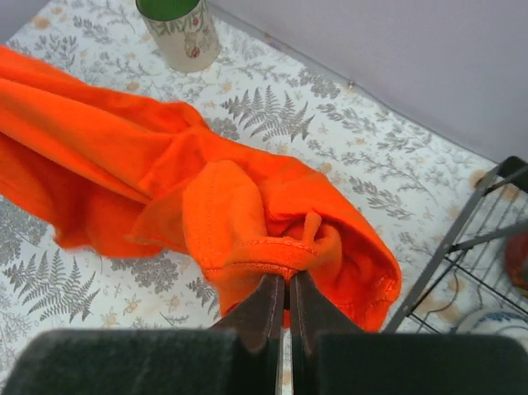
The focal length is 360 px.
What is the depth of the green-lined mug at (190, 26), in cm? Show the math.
Actual size ~ 9.5 cm
Edge pixels: (155, 40), (212, 18)
Size in the image = sqrt((212 - 155)**2 + (40 - 18)**2) = 61 px
Depth = focal length * actual size / size in the image = 360 * 9.5 / 61 = 56.1 cm
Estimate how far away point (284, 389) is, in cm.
9.1
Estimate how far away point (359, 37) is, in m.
0.523
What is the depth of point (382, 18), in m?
0.472
